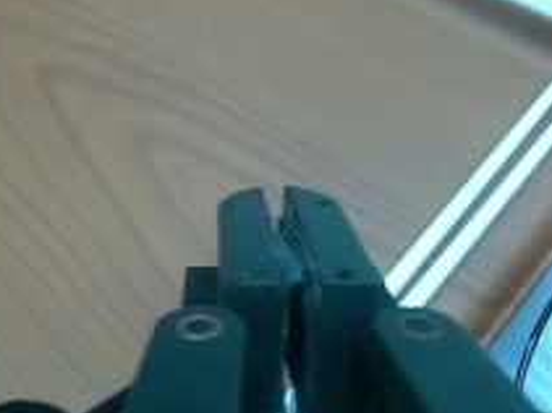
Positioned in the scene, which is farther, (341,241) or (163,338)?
(341,241)

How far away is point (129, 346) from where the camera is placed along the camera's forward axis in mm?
183

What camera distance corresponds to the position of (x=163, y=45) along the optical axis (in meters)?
0.235

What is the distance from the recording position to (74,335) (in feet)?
0.612

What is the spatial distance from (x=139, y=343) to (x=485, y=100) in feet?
0.472

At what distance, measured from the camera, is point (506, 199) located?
185 mm

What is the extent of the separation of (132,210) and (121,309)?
0.037 meters

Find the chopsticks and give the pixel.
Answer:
[511,171]

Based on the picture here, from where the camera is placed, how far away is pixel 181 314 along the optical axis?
73mm

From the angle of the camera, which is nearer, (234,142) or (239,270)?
(239,270)

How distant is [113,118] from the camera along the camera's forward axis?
0.729 ft

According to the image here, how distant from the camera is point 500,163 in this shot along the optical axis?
0.625ft

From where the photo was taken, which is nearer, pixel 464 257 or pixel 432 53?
pixel 464 257

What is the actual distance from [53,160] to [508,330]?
0.170 m

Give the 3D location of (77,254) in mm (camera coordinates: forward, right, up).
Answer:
(199, -71, -17)

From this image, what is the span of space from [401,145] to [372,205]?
0.025m

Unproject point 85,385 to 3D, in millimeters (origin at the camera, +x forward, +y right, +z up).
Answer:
(179, -62, -58)

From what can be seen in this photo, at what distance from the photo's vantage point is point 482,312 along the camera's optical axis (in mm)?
172
